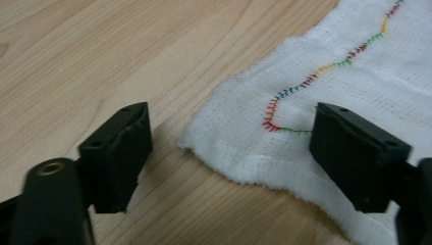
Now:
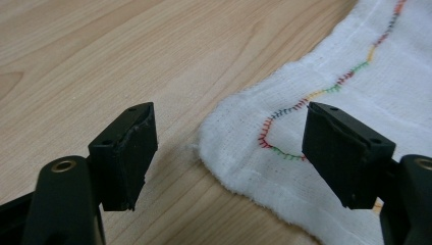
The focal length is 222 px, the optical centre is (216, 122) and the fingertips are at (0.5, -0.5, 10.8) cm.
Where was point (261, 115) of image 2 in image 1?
[264, 98]
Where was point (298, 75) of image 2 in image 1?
[302, 49]
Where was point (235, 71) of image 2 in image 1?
[234, 38]
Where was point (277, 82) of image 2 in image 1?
[279, 59]
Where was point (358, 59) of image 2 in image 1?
[370, 31]
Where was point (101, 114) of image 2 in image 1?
[90, 86]
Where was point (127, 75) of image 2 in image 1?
[117, 44]
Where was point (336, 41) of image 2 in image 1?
[343, 14]
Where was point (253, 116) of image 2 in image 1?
[254, 101]
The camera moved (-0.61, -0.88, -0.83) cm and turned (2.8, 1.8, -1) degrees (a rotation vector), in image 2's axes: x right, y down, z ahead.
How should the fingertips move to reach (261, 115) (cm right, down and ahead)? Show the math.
Same point in image 1: (264, 98)
Lens distortion: small
With the camera's turn undone = (264, 98) rotated by (-2.8, -1.8, 1) degrees = (257, 110)
Shift in y = 110 - 115 = -5 px, too small to triangulate
Estimated depth ≈ 12.3 cm
Right of the camera = (x - centre x) * depth / focal length = (261 - 216) * 12.3 / 222 = 2.5 cm
Down from the camera = (y - centre y) * depth / focal length = (115 - 122) * 12.3 / 222 = -0.4 cm
Offset = (right, down, depth) - fingertips = (2.5, -0.4, 12.3) - (0.5, -0.5, 10.8) = (2.0, 0.1, 1.5) cm
Between the fingers? maybe
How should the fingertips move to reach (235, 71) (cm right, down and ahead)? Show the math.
Same point in image 1: (234, 38)
Lens distortion: small
With the camera's turn undone = (234, 38) rotated by (-2.8, -1.8, 1) degrees = (228, 51)
Shift in y = 51 - 71 = -20 px
Pixels from centre = 51 - 122 = -71 px
Depth = (focal length * move down - pixels from centre * move ahead) / shift = (222 * (-0.88) - (-71) * (-0.83)) / (-20) = (-195.36 - 58.93) / (-20) = -254.29 / (-20) = 12.7 cm
Right of the camera = (x - centre x) * depth / focal length = (235 - 216) * 12.7 / 222 = 1.1 cm
Down from the camera = (y - centre y) * depth / focal length = (71 - 122) * 12.7 / 222 = -2.9 cm
Offset = (right, down, depth) - fingertips = (1.1, -2.9, 12.7) - (0.5, -0.5, 10.8) = (0.6, -2.4, 1.9) cm
Between the fingers? no
